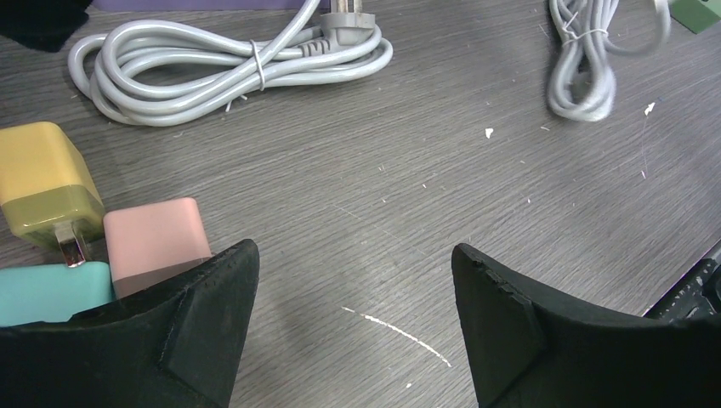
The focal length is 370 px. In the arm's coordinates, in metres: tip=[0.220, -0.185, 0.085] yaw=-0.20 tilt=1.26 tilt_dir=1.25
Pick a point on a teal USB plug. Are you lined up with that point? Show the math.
Teal USB plug: at (48, 292)
Where the gripper would land if lowered vertically: (312, 278)
Error right in the picture: about -0.113 m
Error up in the picture: about -0.018 m
Picture right, in the arm's axes = (cos(yaw), sin(yaw)) = (cos(-0.20), sin(-0.20)) = (0.980, -0.199)
Picture up, in the arm's axes = (-sin(yaw), cos(yaw)) = (0.199, 0.980)
Move = error right * picture right + error up * picture up = -0.113 * (0.980, -0.199) + (-0.018) * (0.199, 0.980) = (-0.114, 0.005) m
Target = tip + move = (0.220, -0.185) + (-0.114, 0.005) = (0.106, -0.180) m
Length of the move = sqrt((-0.114)^2 + 0.005^2) = 0.114 m
Lined up (within 0.02 m)? 0.114 >= 0.02, so no
